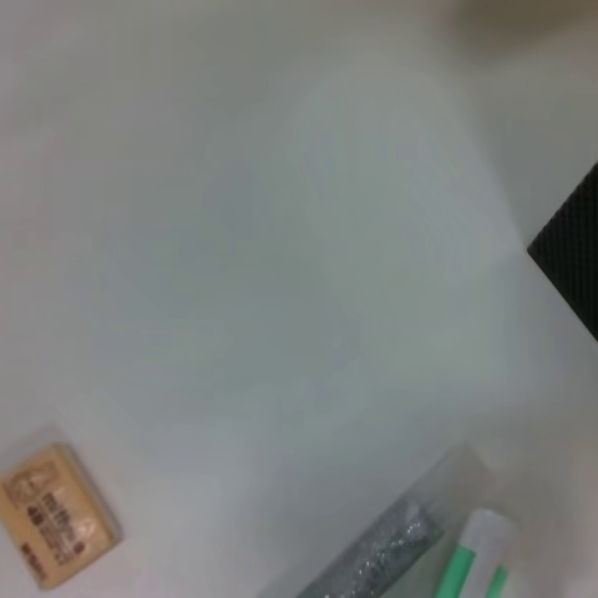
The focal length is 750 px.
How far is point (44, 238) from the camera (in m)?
0.230
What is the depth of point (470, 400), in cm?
22.0
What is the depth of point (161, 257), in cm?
22.9
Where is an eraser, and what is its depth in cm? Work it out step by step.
Pixel: (59, 523)
Opposite edges: (20, 463), (84, 566)
Span in the image = √((84 - 20)² + (566 - 463)²) = 121 px
True span ≈ 3.3 cm
Depth = focal length · true span / span in the image = 750 · 3.3 / 121 = 20.5 cm
